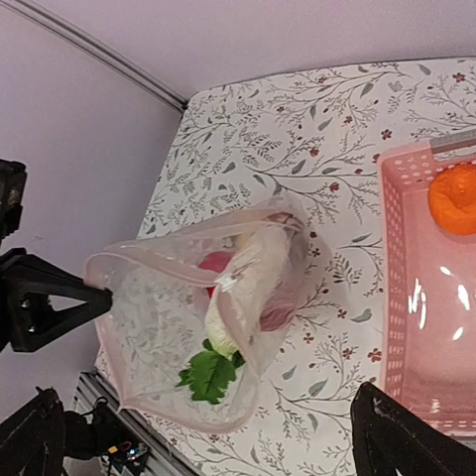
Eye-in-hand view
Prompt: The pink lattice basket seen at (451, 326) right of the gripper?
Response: yes

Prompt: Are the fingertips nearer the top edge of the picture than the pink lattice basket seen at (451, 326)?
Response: no

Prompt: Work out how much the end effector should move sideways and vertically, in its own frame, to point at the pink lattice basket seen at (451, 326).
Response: 0.266 meters to the right / 0.122 meters down

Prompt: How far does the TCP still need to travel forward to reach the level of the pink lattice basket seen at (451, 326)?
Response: 0.154 meters

